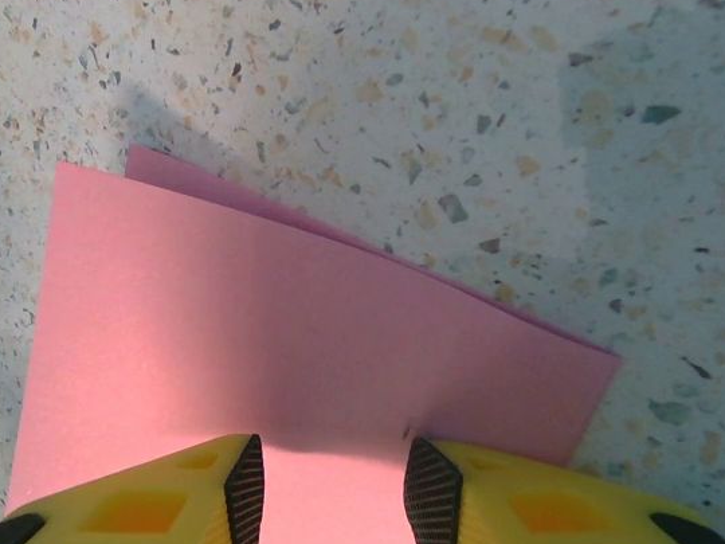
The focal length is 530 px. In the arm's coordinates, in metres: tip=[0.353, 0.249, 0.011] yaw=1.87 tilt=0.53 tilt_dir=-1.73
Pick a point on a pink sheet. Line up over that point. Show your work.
Pink sheet: at (198, 320)
Going straight down, the gripper lands at: (350, 452)
Offset right in the image ≈ -0.034 m
Offset up in the image ≈ 0.020 m
Image right, in the arm's axes = (cos(yaw), sin(yaw)) = (cos(1.87), sin(1.87)) = (-0.295, 0.956)
Image up, in the arm's axes = (-sin(yaw), cos(yaw)) = (-0.956, -0.295)
Move = offset right × image right + offset up × image up = -0.034 × (-0.295, 0.956) + 0.020 × (-0.956, -0.295) = (-0.009, -0.038) m
Target = tip + move = (0.353, 0.249) + (-0.009, -0.038) = (0.344, 0.211) m
Distance to move = √((-0.009)² + (-0.038)²) = 0.039 m
Lined up already (within 0.02 m)? 0.039 ≥ 0.02, so no
